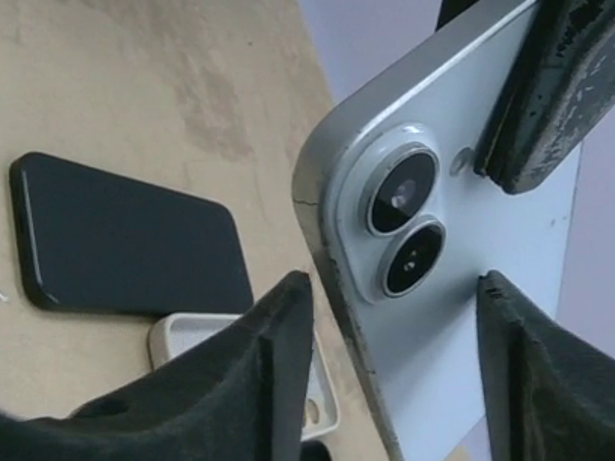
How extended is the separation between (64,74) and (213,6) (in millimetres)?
208

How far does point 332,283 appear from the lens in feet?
0.356

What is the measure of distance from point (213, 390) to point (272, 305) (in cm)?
3.8

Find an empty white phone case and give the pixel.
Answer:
(189, 332)

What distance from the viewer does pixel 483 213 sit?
126 millimetres

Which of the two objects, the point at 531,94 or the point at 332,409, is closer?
the point at 531,94

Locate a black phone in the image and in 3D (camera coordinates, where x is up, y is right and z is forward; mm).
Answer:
[125, 238], at (-4, -85, 327)

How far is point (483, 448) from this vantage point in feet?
2.278

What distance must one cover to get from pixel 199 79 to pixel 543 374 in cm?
40.9

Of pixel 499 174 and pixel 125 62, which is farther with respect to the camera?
pixel 125 62

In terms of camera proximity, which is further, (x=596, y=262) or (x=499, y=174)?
(x=596, y=262)

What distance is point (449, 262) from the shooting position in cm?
12.7

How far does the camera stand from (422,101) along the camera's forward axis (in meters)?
0.095

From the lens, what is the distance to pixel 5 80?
1.011 feet

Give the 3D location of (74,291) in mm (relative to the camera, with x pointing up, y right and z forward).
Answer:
(-25, -95, 289)

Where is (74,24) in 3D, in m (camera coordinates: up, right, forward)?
(0.109, -0.122, 0.364)

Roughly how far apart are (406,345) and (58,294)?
189 millimetres

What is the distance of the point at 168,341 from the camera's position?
325mm

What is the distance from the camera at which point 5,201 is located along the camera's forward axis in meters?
0.284
